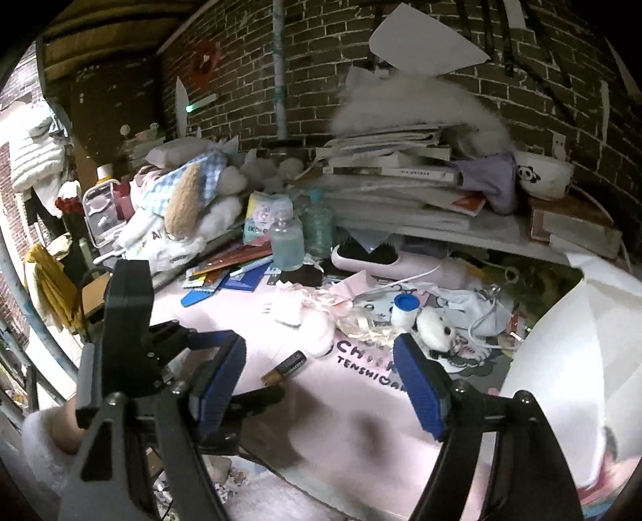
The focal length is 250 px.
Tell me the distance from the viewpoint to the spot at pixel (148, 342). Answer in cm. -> 17.7cm
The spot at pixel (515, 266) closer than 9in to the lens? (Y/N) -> N
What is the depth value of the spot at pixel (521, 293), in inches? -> 10.5in
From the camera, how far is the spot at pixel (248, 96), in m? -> 0.755m
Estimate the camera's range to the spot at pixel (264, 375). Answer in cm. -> 21.0cm
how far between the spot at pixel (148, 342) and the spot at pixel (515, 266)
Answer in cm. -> 48.4cm
